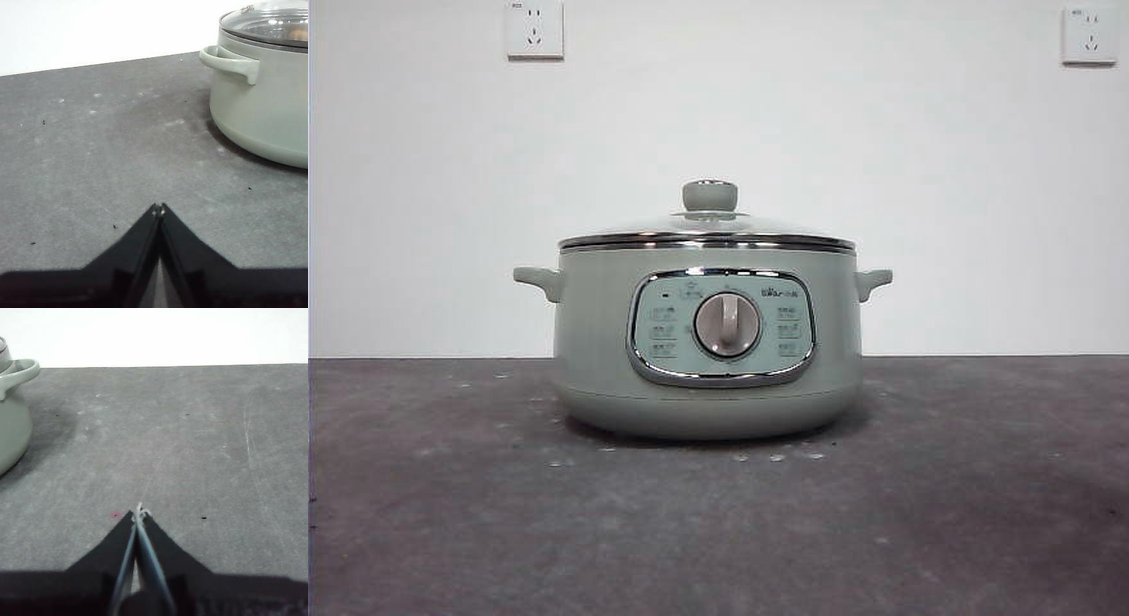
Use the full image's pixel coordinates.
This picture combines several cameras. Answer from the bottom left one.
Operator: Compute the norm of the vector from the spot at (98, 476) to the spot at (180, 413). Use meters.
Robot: 0.211 m
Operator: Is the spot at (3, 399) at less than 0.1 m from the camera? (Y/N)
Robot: N
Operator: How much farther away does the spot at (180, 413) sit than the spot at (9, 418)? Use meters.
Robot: 0.177 m
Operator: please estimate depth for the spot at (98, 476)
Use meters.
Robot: 0.343 m
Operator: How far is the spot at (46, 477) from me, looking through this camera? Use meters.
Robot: 0.342 m
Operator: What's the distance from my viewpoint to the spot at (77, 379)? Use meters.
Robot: 0.645 m
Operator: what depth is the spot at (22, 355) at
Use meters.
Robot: 0.697 m
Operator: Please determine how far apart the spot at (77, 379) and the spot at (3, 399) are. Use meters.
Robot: 0.369 m
